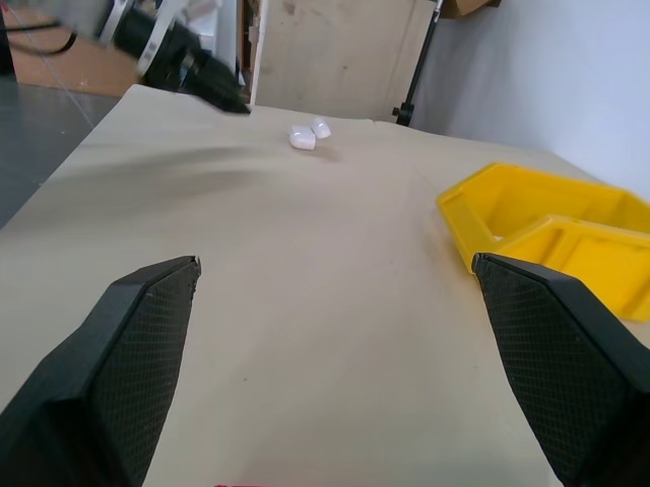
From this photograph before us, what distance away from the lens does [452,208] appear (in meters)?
0.366

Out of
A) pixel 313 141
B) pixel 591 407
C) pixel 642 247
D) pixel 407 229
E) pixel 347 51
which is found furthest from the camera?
pixel 347 51

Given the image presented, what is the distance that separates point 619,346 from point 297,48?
1023 millimetres

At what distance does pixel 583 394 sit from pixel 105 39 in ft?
1.317

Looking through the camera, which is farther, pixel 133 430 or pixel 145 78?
pixel 145 78

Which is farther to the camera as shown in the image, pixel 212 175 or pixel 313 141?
pixel 313 141

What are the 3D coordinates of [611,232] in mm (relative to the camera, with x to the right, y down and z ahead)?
(202, -7, 273)

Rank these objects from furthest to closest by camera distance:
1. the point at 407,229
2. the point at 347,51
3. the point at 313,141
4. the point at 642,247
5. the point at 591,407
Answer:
1. the point at 347,51
2. the point at 313,141
3. the point at 407,229
4. the point at 642,247
5. the point at 591,407

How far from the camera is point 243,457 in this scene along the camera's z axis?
0.545 ft

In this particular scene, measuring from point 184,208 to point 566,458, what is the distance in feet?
1.064

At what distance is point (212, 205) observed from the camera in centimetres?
35.7

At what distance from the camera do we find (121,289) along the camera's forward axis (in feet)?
0.240

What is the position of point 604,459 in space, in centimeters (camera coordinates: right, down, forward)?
(4.4, 3.3, 6.1)

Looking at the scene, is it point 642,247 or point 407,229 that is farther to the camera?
point 407,229

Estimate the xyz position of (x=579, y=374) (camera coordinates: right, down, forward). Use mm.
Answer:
(42, 22, 65)

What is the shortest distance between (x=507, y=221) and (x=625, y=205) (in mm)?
118

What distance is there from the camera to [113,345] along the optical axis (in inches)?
2.40

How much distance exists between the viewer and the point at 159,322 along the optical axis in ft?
0.252

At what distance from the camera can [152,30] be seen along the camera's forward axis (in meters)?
0.341

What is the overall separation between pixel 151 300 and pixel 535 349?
0.239 ft

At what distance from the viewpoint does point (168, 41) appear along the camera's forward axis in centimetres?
35.1

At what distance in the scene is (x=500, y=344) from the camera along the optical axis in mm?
90
